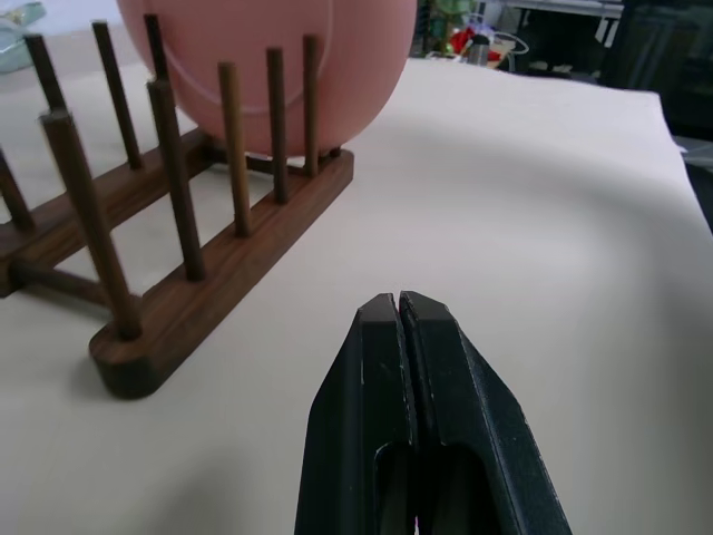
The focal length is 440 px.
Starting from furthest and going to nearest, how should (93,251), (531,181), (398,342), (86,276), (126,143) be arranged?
(531,181)
(126,143)
(86,276)
(93,251)
(398,342)

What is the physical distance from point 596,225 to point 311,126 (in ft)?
0.633

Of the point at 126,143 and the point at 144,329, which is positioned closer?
the point at 144,329

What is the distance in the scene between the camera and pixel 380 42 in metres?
0.238

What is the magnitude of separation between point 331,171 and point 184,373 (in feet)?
0.532

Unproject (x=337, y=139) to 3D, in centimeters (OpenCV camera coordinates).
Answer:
(-1.3, -8.3, 28.4)

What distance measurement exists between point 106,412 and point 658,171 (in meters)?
0.427

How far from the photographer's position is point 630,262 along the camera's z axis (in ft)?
0.827

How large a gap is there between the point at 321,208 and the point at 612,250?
0.178 meters

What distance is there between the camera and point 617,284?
9.22 inches

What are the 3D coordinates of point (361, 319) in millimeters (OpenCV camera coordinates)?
(1, 10, 82)

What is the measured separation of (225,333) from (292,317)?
30 mm

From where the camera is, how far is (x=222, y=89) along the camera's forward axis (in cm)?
17.9

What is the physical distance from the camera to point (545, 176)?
13.43 inches

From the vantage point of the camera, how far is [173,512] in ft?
0.421

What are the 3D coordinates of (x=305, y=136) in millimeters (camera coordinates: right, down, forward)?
(-31, -78, 262)

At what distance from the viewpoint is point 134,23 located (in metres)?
0.269

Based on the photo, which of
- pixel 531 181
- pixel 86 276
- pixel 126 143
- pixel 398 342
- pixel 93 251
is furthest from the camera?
pixel 531 181

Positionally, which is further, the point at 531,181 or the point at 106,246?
the point at 531,181

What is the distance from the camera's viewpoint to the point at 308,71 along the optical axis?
9.41 inches

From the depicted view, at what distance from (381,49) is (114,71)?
148 millimetres

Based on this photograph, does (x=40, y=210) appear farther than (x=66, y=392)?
Yes

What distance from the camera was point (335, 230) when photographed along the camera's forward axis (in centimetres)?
26.3
